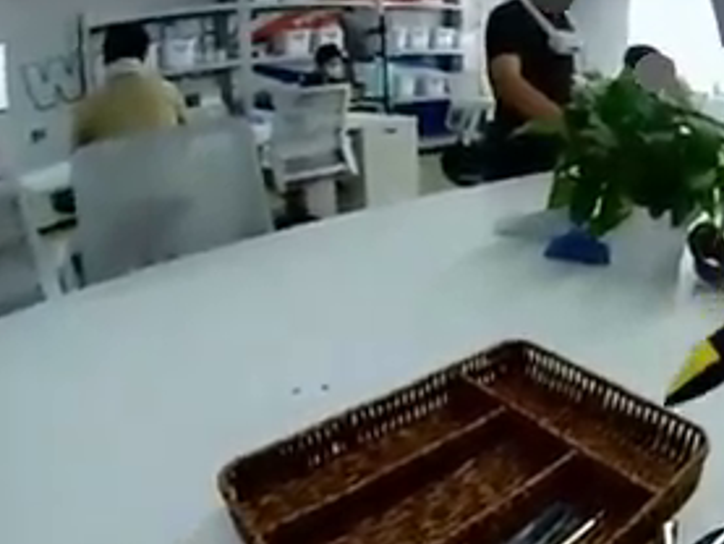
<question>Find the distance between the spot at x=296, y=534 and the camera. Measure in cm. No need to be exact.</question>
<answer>~38 cm</answer>
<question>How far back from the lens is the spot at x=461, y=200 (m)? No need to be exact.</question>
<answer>~1.32 m</answer>
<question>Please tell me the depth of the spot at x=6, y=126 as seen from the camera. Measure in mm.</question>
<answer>~3999 mm</answer>
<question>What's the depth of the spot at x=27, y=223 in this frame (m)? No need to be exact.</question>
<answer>~1.60 m</answer>
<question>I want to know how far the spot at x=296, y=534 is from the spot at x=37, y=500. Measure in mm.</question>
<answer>~280 mm</answer>
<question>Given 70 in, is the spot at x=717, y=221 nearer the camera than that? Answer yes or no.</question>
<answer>yes</answer>
